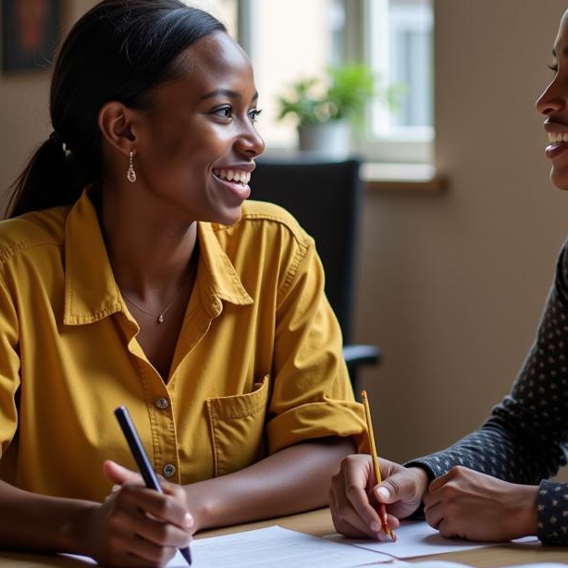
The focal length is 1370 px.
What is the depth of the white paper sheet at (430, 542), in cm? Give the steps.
Endpoints: (324, 537), (539, 545)
Real span ≈ 22.1 cm
Apparent span = sqrt((539 - 324)^2 + (545 - 537)^2) = 215 px
Depth = focal length * real span / apparent span = 1370 * 22.1 / 215 = 140.8 cm
